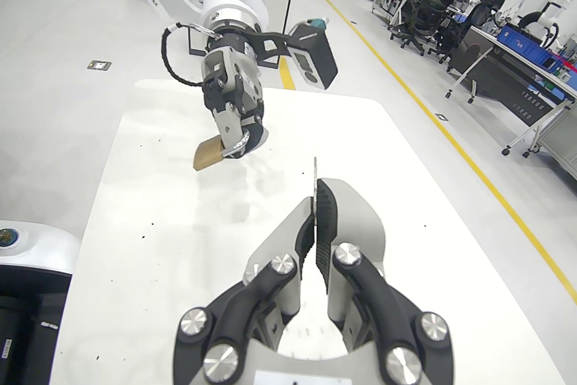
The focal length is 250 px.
A gripper closing on the brass padlock @ 207,154 needs an opening of about 3.7 cm.
The brass padlock @ 207,154 sits 26.3 cm from the camera.
